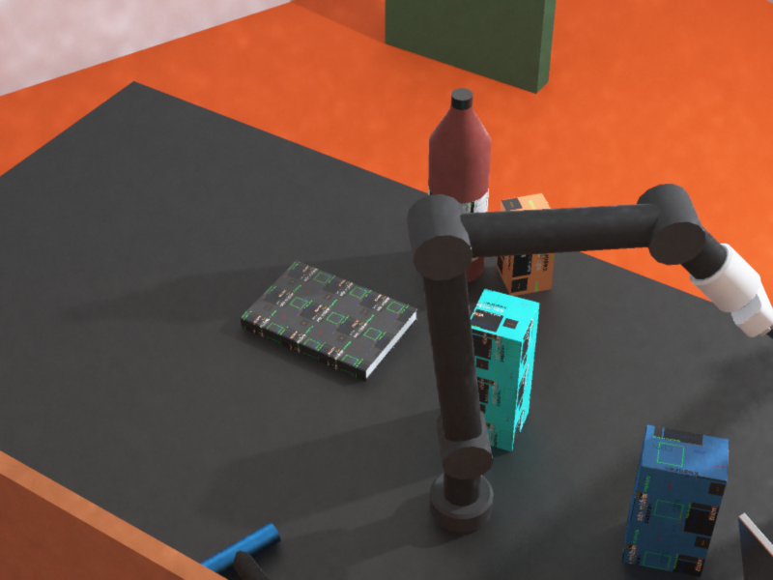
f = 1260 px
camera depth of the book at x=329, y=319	1.8 m
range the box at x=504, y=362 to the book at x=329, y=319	0.3 m
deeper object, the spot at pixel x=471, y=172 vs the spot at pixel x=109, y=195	The spot at pixel x=109, y=195
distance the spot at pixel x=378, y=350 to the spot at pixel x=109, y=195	0.6 m
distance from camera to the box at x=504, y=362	1.6 m
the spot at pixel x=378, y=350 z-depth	1.8 m
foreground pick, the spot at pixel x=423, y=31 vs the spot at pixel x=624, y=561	The spot at pixel x=624, y=561
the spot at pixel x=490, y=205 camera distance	3.5 m
